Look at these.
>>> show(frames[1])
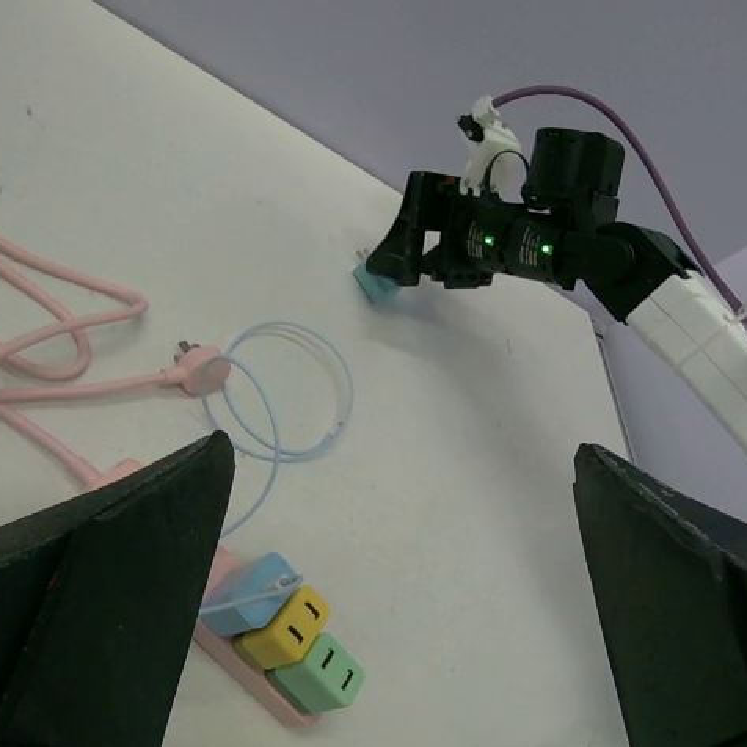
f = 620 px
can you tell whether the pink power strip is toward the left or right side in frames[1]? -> left
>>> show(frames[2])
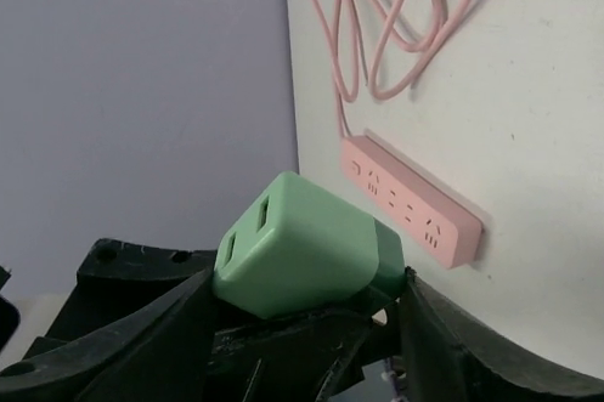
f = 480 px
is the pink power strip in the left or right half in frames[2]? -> right
